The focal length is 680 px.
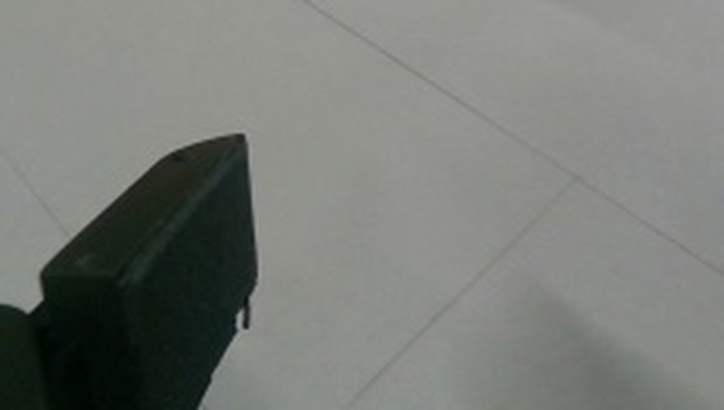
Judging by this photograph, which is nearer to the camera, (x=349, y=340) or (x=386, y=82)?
(x=349, y=340)

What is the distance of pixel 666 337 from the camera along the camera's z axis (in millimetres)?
135

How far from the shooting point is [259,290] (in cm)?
15.9

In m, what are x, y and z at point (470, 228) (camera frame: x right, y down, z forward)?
(0.026, 0.005, 0.157)

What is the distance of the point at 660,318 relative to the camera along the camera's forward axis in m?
0.14

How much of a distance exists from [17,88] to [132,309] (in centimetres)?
16.9

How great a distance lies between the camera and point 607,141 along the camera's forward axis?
16.3cm

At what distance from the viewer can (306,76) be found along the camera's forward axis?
0.634 feet

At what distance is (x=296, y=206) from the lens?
170 millimetres

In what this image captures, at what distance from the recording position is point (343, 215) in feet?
0.54

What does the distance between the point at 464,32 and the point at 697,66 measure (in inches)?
2.57

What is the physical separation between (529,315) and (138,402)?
0.09m

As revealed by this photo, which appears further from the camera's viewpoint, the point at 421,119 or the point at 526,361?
the point at 421,119

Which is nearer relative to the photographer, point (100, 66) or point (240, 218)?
point (240, 218)

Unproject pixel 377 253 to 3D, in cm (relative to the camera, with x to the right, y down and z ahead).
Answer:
(0.4, 1.1, 15.8)

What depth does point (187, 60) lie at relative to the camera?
20.6 cm

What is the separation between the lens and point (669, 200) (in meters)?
0.15

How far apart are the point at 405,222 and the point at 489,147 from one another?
2.9cm

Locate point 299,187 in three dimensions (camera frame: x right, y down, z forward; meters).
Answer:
(-0.015, -0.005, 0.173)

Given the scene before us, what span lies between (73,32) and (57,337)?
17.7 cm

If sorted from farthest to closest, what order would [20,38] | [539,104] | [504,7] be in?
[20,38] > [504,7] > [539,104]

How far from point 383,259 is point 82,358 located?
0.09 metres

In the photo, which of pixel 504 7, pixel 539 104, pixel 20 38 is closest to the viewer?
pixel 539 104
